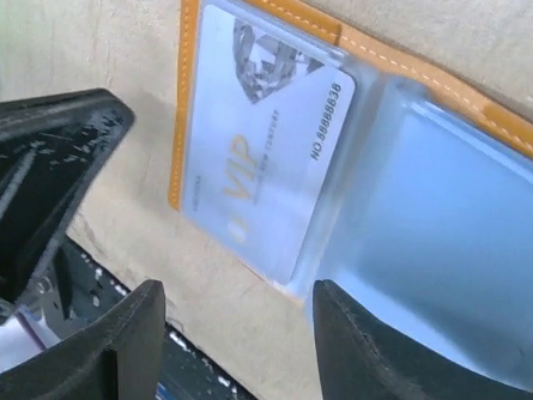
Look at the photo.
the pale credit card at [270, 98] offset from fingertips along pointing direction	0.046 m.
